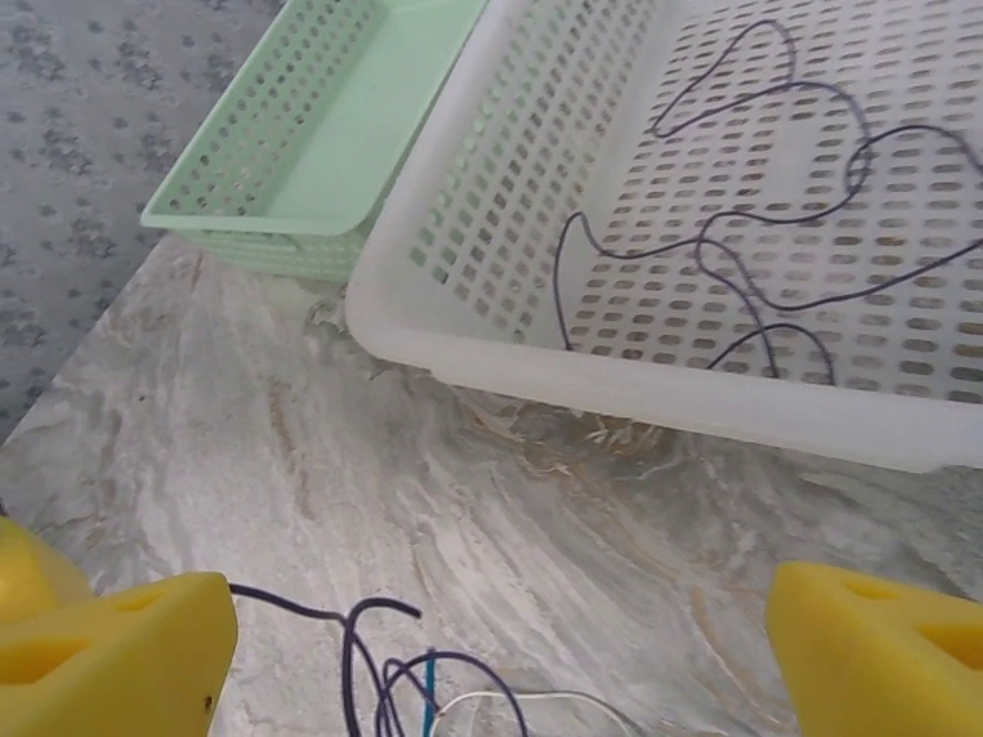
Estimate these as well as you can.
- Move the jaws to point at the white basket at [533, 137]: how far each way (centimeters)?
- 2.1 cm to the right; 4.9 cm up
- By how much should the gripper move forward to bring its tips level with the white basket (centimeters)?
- 26.0 cm
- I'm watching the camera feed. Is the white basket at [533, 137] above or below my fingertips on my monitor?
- above
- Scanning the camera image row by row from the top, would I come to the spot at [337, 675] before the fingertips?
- no
